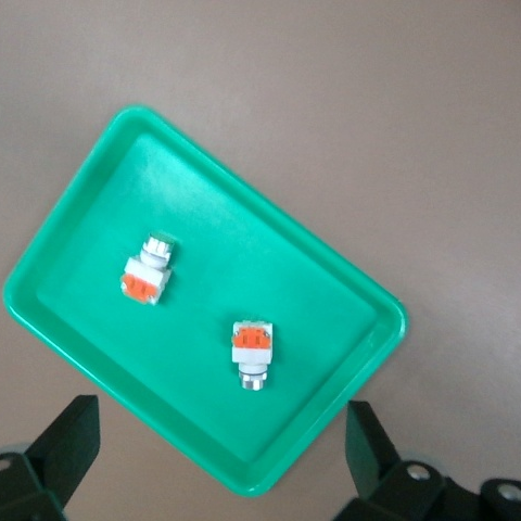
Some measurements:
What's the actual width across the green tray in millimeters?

Maybe 338 millimetres.

